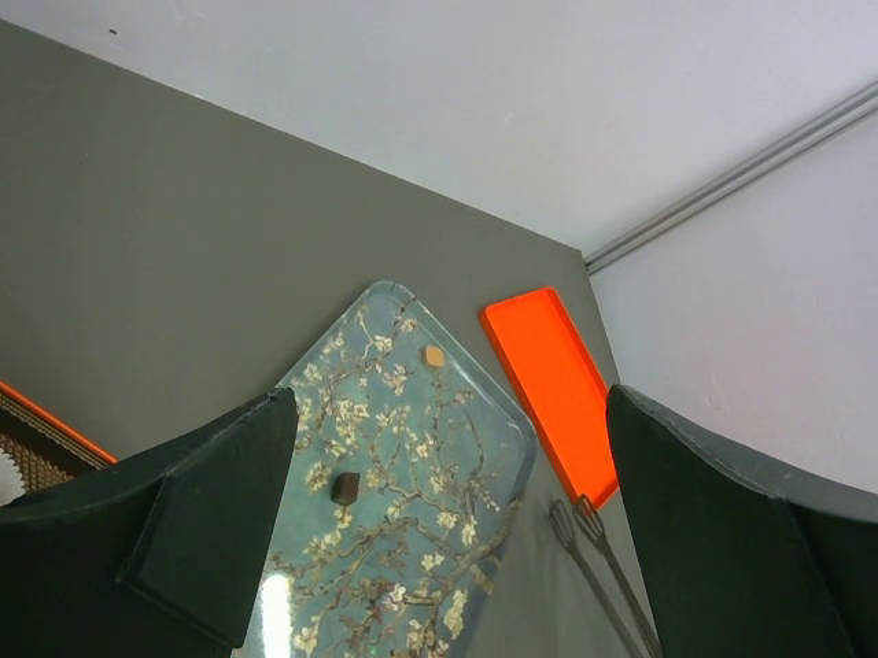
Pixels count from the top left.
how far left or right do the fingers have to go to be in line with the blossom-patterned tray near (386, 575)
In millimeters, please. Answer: Left: 58 millimeters
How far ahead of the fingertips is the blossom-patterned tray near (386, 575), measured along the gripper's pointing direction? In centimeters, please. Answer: 6.5 centimeters
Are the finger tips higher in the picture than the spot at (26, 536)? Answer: Yes
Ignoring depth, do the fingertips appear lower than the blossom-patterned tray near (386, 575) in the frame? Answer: No
